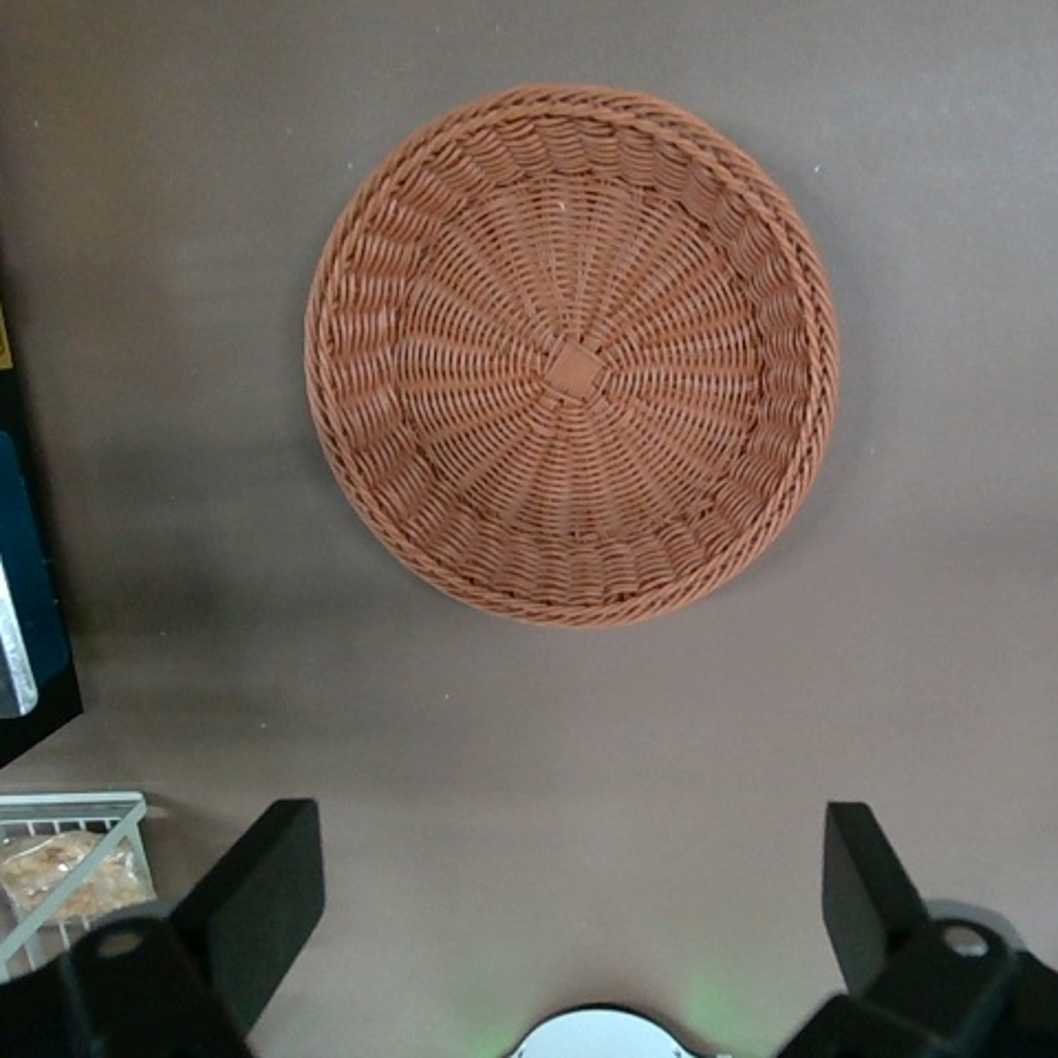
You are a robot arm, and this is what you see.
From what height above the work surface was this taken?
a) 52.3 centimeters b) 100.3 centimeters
a) 52.3 centimeters
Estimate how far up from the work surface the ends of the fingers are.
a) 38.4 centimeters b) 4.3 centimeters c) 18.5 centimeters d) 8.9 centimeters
a) 38.4 centimeters
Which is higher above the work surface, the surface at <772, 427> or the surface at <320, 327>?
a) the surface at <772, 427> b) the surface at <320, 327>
b) the surface at <320, 327>
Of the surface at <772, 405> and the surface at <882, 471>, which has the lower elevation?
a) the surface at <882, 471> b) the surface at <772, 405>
a) the surface at <882, 471>
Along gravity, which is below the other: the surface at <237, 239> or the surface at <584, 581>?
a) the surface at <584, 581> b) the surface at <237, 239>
b) the surface at <237, 239>
